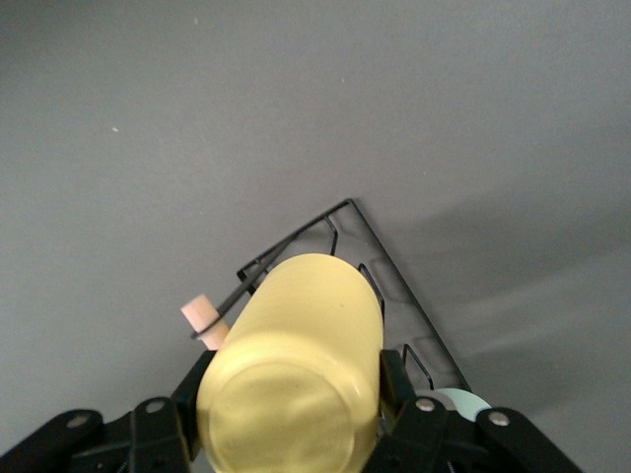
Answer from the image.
Who is nearer to the camera, pixel column 67, row 264 or the yellow cup located at column 292, row 379? yellow cup located at column 292, row 379
Work out how far pixel column 177, row 446 is from the camera's viewpoint. Report lengths in cm. 9
How far is pixel column 589, row 79 from where the picture was taken (cm)? 28
I need to know: is pixel column 83, row 227 over 20 cm from the camera? Write 1 for yes and 0 for no. 1
Depth reading at pixel column 132, row 168 (cm)? 36
Can you tell how far pixel column 13, row 247 is from the camera (cm)? 41
